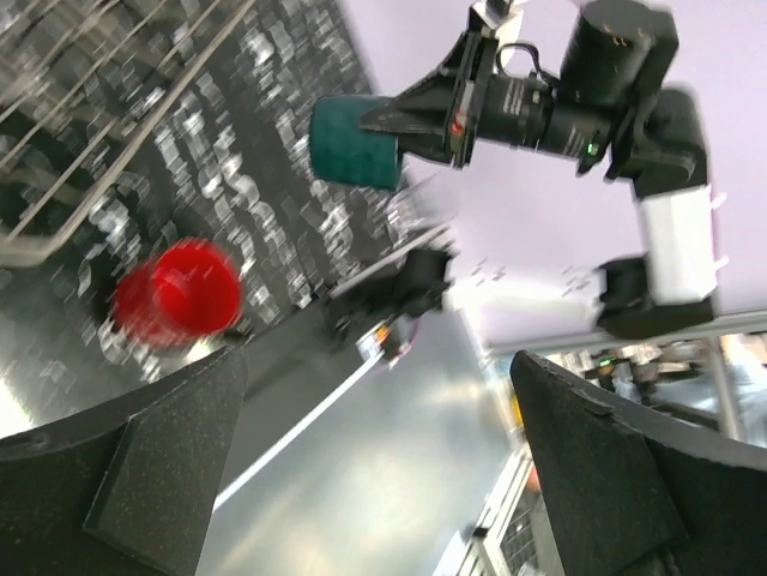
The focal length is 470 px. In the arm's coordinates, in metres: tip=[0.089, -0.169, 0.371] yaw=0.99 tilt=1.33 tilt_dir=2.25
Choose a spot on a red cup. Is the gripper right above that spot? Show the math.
Red cup: at (182, 297)
Spot straight below the gripper: (28, 404)
Offset right in the image ≈ 0.108 m
Offset up in the image ≈ 0.115 m
Image right, in the arm's axes = (cos(yaw), sin(yaw)) = (cos(0.99), sin(0.99)) = (0.549, 0.836)
Image up, in the arm's axes = (-sin(yaw), cos(yaw)) = (-0.836, 0.549)
Move = offset right × image right + offset up × image up = 0.108 × (0.549, 0.836) + 0.115 × (-0.836, 0.549) = (-0.037, 0.153) m
New position = tip + move = (0.089, -0.169) + (-0.037, 0.153) = (0.052, -0.016) m
Length of the move = √((-0.037)² + 0.153²) = 0.157 m
Lined up (within 0.02 m)? 0.157 ≥ 0.02, so no
